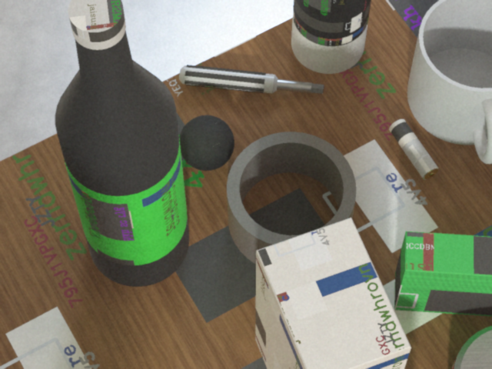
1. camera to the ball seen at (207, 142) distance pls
95.0 centimetres.
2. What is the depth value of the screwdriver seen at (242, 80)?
100.5 centimetres.
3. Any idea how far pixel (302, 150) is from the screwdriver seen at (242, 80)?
9.1 centimetres.
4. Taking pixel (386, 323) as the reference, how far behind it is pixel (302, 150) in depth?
19.2 centimetres.
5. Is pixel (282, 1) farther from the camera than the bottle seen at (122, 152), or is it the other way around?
Pixel (282, 1).
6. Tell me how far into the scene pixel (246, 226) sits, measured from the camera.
91.0 centimetres.
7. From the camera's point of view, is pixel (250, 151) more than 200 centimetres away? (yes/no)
No.
